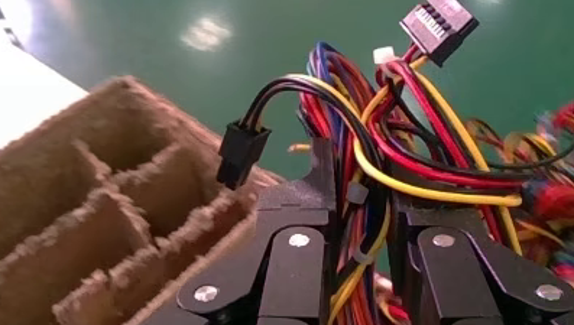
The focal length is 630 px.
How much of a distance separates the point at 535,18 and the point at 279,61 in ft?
3.168

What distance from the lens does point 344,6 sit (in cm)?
244.3

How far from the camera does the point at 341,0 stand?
2466mm

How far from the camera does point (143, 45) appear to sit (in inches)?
93.48

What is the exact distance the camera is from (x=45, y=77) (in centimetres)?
119.2

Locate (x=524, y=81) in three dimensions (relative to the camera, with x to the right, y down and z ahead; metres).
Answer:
(0.787, -0.269, 2.047)

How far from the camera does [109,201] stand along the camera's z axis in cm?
64.3

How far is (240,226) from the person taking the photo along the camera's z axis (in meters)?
0.584

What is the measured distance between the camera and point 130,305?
1.969ft

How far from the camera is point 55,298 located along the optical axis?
26.03 inches

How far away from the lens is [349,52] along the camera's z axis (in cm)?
223.8

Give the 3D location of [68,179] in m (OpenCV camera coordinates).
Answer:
(-0.243, 0.019, 0.719)

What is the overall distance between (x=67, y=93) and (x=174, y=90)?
1029mm

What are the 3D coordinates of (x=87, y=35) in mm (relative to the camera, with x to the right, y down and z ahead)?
(-765, -491, 2457)

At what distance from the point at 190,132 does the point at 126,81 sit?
0.118 meters

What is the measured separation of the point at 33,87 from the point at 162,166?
0.622m

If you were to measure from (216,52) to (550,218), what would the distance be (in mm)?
1995

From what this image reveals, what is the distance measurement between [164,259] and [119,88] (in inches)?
8.69
